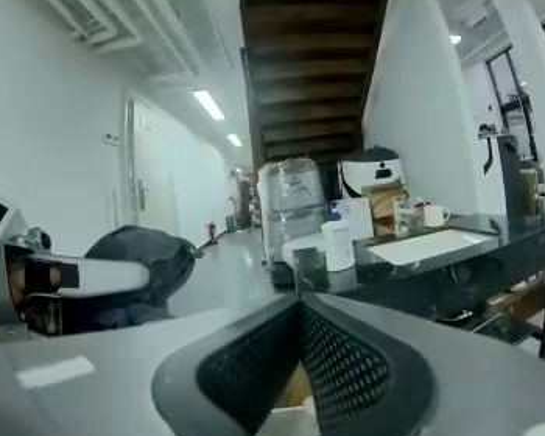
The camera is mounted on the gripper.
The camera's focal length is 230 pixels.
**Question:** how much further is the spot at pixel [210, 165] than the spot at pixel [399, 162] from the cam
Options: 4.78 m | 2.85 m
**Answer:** 2.85 m

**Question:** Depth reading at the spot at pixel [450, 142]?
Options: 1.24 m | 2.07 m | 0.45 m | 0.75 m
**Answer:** 1.24 m

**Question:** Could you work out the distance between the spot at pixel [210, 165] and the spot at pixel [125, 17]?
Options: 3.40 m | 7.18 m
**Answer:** 3.40 m

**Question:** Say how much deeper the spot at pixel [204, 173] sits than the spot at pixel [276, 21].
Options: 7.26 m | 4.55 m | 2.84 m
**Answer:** 2.84 m

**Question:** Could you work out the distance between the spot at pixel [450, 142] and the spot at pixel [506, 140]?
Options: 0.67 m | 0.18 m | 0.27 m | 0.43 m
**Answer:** 0.67 m

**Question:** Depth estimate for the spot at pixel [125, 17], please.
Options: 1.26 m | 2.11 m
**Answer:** 1.26 m

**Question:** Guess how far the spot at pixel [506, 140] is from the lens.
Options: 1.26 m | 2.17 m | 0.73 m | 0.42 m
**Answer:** 1.26 m

